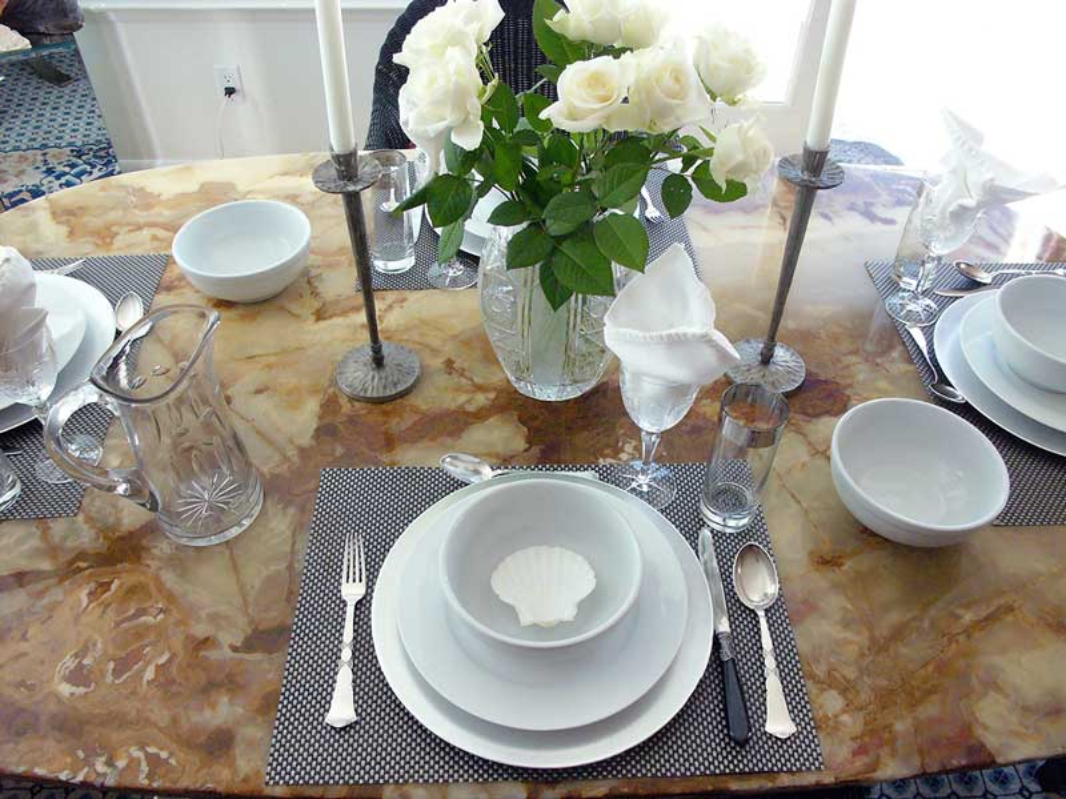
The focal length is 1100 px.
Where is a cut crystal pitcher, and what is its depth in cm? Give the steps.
Position in the image: (167, 428)
Opposite edges: (129, 329), (212, 542)
Span in the image = √((212 - 129)² + (542 - 329)²) = 229 px
True span ≈ 21.5 cm
Distance = focal length · true span / span in the image = 1100 · 21.5 / 229 = 103.3 cm
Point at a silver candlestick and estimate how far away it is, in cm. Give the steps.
Position in the image: (375, 356)
Opposite edges: (343, 153), (383, 401)
Span in the image = √((383 - 343)² + (401 - 153)²) = 251 px
True span ≈ 28.4 cm
Distance = focal length · true span / span in the image = 1100 · 28.4 / 251 = 124.5 cm
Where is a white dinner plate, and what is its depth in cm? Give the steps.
Position in the image: (532, 741)
Opposite edges: (375, 650), (702, 674)
Span in the image = √((702 - 375)² + (674 - 650)²) = 328 px
True span ≈ 27.6 cm
Distance = focal length · true span / span in the image = 1100 · 27.6 / 328 = 92.6 cm
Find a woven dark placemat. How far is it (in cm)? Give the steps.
Position in the image: (439, 759)
Opposite edges: (291, 639), (806, 695)
Span in the image = √((806 - 291)² + (695 - 639)²) = 518 px
True span ≈ 44.4 cm
Distance = focal length · true span / span in the image = 1100 · 44.4 / 518 = 94.3 cm
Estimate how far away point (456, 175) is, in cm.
102.5
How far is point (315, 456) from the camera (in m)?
1.178
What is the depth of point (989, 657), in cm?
100.0
